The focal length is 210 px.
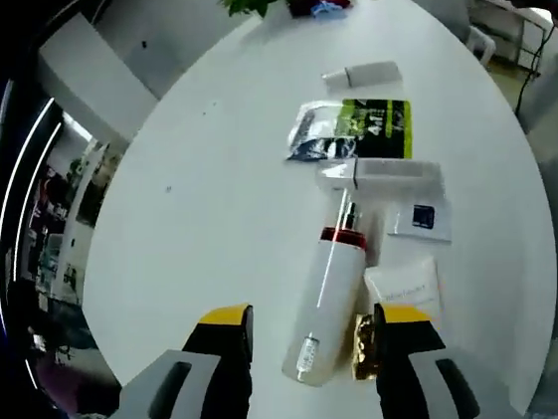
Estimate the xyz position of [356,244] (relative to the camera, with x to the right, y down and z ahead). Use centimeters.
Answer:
(6.0, 2.7, 15.3)

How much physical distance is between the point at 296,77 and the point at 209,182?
258 mm

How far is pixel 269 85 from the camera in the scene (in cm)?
37.8

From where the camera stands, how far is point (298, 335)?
0.14 metres

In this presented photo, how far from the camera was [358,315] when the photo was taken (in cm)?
14.8

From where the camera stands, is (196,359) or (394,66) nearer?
(196,359)

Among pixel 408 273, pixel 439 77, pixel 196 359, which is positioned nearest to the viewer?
pixel 196 359

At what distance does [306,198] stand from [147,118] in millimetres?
912

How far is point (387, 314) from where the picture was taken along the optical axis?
3.09 inches

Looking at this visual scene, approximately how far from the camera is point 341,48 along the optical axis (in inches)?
13.94

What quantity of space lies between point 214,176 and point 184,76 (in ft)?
2.90

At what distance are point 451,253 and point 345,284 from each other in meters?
0.10

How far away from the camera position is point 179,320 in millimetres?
236

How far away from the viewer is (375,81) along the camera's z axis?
10.23 inches

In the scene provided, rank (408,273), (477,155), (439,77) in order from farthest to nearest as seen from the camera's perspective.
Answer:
(439,77) → (477,155) → (408,273)

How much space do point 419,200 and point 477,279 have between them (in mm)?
98

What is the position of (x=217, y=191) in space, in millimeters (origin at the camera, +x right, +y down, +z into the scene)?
(-90, -26, 296)

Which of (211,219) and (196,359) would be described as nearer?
(196,359)

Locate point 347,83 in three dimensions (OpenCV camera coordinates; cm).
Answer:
(9.9, -19.8, 27.2)

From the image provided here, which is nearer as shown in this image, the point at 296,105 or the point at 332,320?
the point at 332,320

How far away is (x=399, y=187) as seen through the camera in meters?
0.17

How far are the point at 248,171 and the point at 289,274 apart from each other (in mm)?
152

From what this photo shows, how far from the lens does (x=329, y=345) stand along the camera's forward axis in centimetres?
13.0
